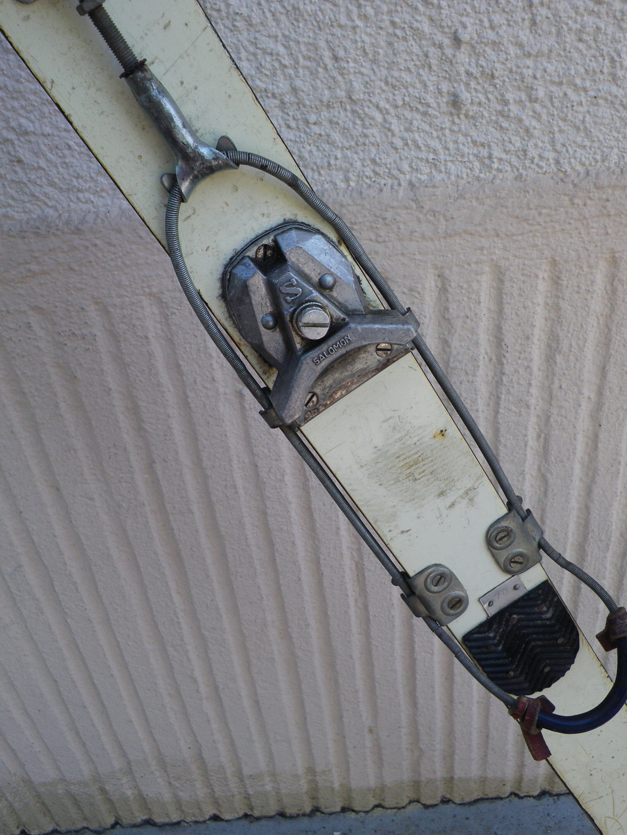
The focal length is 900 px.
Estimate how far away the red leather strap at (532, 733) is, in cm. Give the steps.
Opposite edges: (519, 696), (550, 755)
Actual size ~ 4.9 cm
Size in the image = sqrt((550 - 519)**2 + (755 - 696)**2) = 67 px
Depth = focal length * actual size / size in the image = 900 * 4.9 / 67 = 65.8 cm
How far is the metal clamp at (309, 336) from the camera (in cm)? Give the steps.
Opposite edges: (256, 238), (357, 387)
Actual size ~ 8.8 cm
Size in the image = sqrt((357 - 256)**2 + (387 - 238)**2) = 180 px
Depth = focal length * actual size / size in the image = 900 * 8.8 / 180 = 44.0 cm
